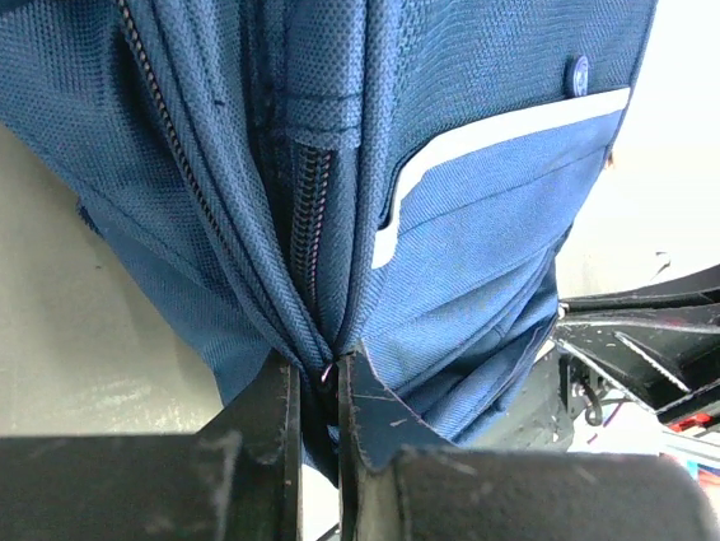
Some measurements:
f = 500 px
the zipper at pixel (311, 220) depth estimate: 0.101 m
